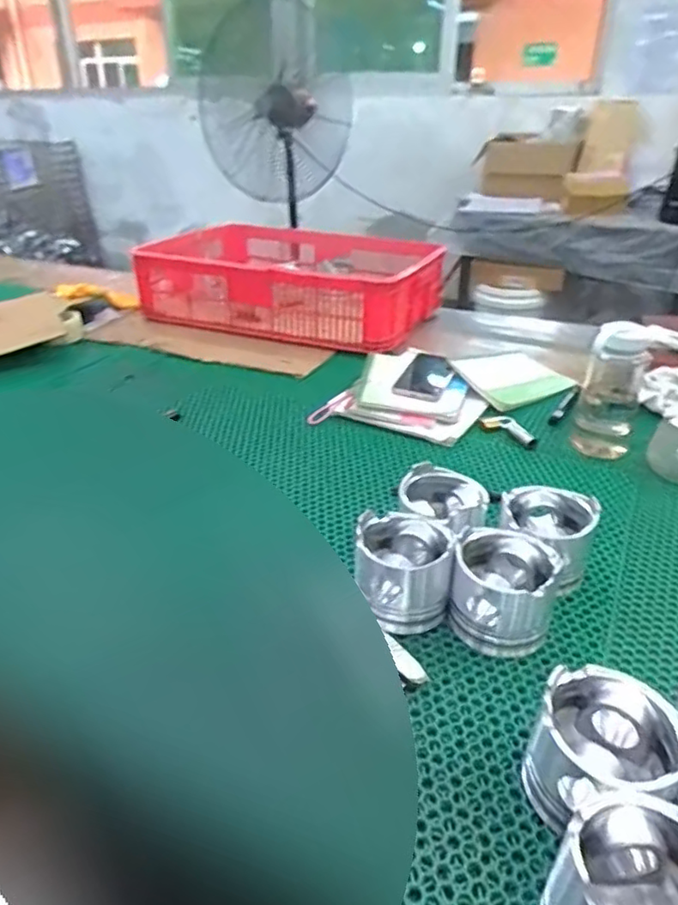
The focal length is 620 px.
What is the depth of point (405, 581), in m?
0.556
